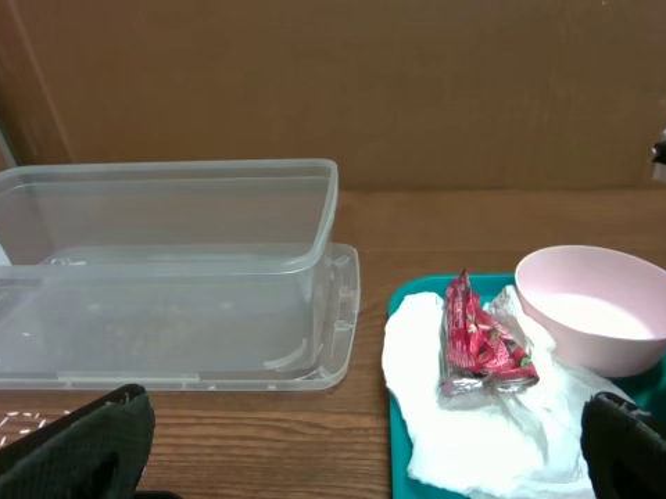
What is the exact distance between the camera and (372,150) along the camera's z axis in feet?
1.95

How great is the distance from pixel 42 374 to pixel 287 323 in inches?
7.71

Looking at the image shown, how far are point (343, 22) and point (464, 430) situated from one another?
1.489 ft

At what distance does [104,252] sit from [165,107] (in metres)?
0.22

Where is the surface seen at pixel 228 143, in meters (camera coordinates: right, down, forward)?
(-0.139, -0.143, 0.620)

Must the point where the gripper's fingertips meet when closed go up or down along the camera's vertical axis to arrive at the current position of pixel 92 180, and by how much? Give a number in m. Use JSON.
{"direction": "up", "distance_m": 0.100}

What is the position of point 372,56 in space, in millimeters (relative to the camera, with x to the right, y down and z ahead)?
(48, -230, 533)

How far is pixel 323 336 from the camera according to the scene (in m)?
0.35

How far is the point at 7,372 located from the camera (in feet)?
1.16

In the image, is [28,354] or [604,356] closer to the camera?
[604,356]

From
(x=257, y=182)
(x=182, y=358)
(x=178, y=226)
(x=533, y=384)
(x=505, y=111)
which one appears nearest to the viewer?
(x=533, y=384)

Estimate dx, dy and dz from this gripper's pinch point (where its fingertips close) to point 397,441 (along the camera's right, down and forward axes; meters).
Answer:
(0.031, 0.079, 0.166)

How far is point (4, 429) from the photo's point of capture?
0.32 m

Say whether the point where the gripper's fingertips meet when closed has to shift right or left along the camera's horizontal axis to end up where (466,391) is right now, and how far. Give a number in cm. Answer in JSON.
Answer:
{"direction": "right", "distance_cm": 7.6}

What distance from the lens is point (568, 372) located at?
0.920 feet

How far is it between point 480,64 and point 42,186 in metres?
0.49

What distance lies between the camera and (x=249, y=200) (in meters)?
0.44

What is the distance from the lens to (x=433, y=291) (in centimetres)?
36.2

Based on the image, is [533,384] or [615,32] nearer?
[533,384]

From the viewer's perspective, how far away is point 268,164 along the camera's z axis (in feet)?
1.36

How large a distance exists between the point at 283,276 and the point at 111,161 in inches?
19.81

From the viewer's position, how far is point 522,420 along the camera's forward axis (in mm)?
259

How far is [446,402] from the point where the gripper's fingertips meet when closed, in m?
0.20

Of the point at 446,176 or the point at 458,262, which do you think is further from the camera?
the point at 446,176

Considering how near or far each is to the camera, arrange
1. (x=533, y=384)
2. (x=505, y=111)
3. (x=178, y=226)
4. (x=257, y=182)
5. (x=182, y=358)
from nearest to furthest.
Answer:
(x=533, y=384) → (x=182, y=358) → (x=257, y=182) → (x=178, y=226) → (x=505, y=111)

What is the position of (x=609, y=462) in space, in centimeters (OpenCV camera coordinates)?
(5.3, 4.1, 8.1)

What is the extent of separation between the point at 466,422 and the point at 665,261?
12.12 inches
